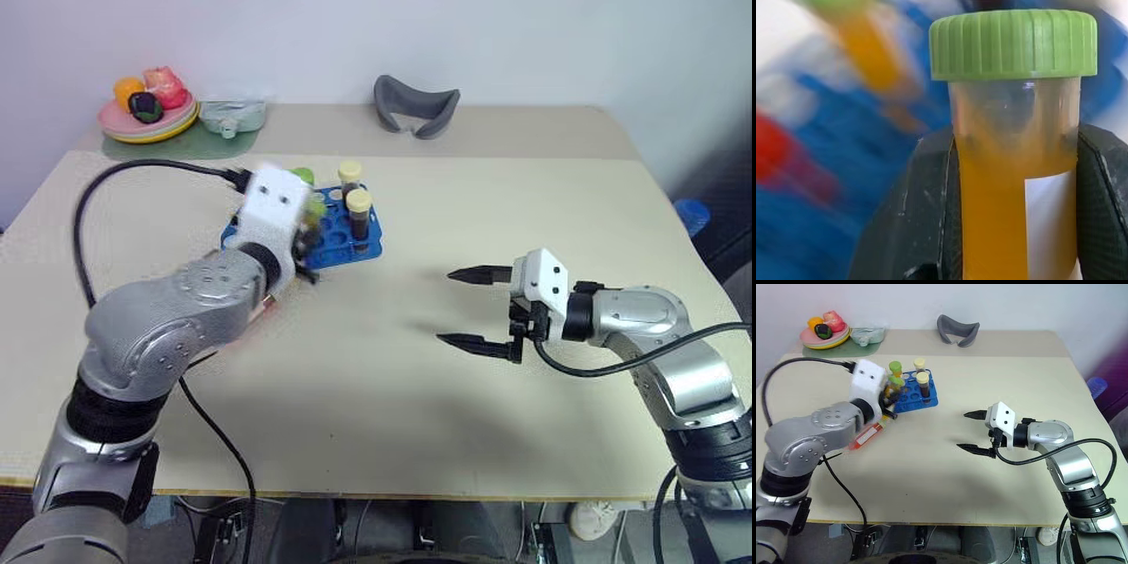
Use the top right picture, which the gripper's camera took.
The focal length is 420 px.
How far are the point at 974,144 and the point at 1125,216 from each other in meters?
0.029

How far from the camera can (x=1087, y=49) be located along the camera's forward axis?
0.075 metres

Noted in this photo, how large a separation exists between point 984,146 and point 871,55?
13.3cm

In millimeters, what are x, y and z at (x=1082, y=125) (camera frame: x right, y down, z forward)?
(31, -3, 89)

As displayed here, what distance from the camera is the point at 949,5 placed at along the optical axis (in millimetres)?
234

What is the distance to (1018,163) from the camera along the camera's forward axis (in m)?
0.077

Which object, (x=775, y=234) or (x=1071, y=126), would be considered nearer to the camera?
(x=1071, y=126)

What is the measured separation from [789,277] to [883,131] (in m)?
0.074

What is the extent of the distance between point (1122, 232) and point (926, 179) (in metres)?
0.033

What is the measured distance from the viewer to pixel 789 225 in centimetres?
19.5

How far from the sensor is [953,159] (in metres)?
0.083

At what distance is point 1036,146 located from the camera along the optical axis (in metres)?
0.076

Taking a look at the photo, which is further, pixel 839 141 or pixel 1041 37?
pixel 839 141

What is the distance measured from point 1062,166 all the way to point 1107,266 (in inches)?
0.77

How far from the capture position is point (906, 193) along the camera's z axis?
0.237 feet

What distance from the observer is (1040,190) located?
7.8cm

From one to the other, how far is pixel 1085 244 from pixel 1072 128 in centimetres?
2.2

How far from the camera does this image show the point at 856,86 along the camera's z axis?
0.225m

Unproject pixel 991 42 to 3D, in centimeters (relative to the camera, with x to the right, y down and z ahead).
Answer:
(0.9, -1.7, 7.1)

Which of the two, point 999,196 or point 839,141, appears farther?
point 839,141

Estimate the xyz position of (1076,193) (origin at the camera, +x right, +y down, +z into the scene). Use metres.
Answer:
(0.027, 0.011, 0.085)
